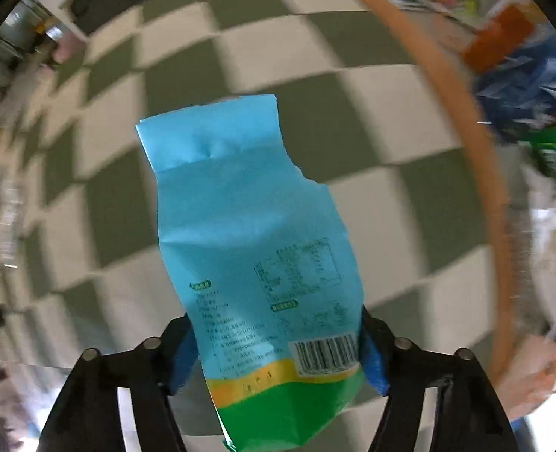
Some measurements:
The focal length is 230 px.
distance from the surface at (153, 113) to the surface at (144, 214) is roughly 7.4 cm
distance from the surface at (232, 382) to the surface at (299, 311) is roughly 4.1 cm
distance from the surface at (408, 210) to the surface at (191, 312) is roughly 13.3 cm
